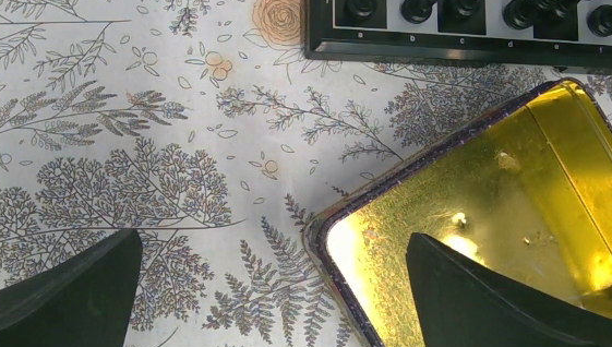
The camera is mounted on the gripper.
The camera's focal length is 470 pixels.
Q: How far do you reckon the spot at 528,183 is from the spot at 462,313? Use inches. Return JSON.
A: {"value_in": 8.8}
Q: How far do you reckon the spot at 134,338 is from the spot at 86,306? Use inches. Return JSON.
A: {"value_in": 6.7}
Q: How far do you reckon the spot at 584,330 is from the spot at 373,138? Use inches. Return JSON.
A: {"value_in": 8.7}
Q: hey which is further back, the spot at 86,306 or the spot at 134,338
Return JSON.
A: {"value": "spot at 134,338"}
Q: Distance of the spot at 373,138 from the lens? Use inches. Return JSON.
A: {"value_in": 11.4}
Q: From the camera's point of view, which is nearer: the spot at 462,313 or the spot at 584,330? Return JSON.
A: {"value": "spot at 584,330"}
